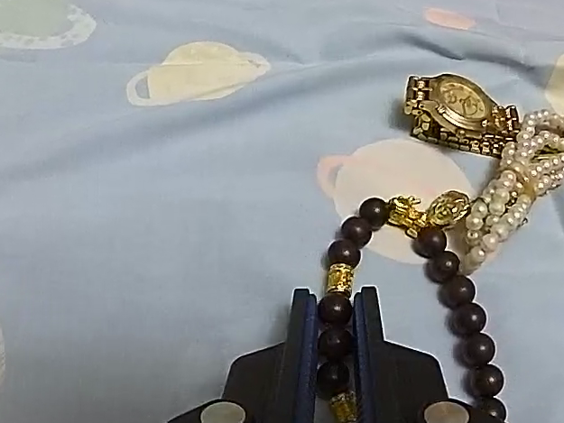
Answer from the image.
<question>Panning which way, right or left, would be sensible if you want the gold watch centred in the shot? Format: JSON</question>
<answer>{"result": "right"}</answer>
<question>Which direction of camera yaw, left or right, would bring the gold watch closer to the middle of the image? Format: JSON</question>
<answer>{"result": "right"}</answer>
